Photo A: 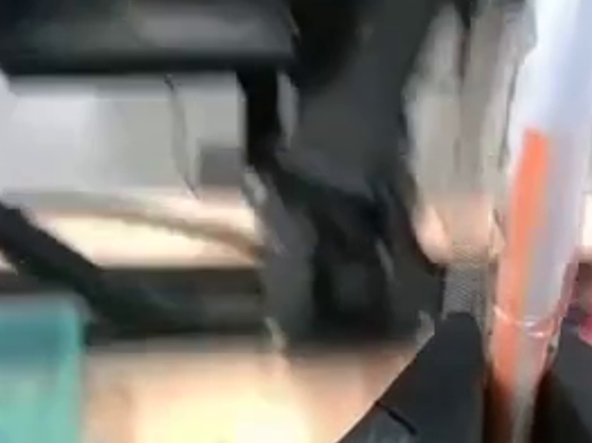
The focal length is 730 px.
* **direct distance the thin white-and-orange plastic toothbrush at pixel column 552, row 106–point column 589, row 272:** 0.538 meters
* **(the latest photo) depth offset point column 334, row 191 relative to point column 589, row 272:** -0.105 meters
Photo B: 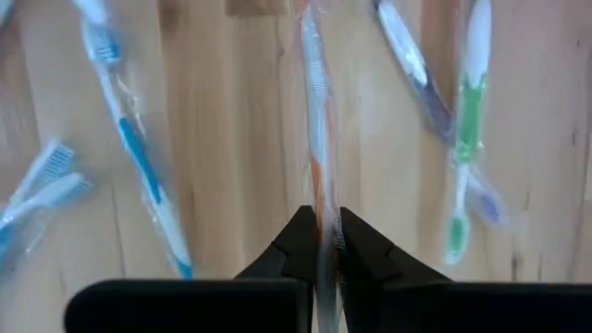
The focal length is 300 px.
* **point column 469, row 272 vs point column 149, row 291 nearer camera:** point column 149, row 291
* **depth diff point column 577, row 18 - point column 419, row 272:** 0.150 meters
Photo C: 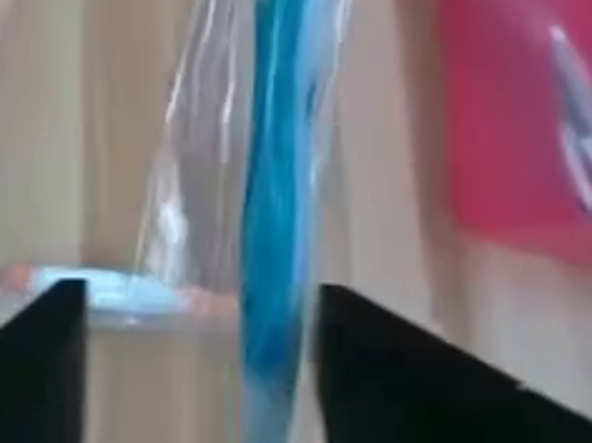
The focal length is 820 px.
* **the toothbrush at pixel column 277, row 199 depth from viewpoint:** 0.103 meters
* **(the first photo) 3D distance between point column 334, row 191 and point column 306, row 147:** 0.032 meters
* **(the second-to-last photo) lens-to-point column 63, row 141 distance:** 0.204 meters
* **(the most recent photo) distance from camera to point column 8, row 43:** 0.289 meters
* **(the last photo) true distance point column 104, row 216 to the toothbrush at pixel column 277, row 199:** 0.209 meters
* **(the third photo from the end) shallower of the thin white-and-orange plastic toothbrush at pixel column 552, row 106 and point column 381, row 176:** the thin white-and-orange plastic toothbrush at pixel column 552, row 106
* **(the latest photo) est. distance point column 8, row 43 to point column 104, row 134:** 0.050 meters
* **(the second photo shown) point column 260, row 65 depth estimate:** 0.205 meters
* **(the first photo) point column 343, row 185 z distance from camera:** 0.450 meters
